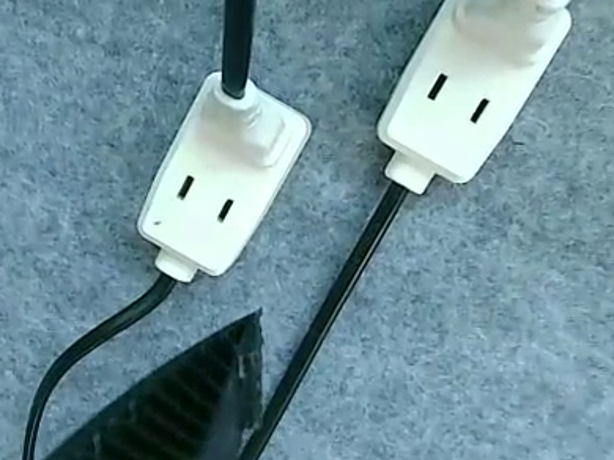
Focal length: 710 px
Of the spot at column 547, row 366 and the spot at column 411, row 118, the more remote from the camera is the spot at column 547, row 366.
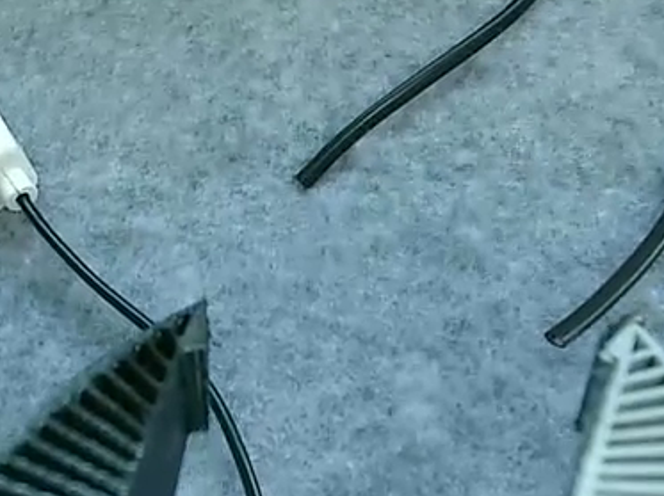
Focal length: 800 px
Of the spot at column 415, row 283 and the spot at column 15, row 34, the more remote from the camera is the spot at column 15, row 34.
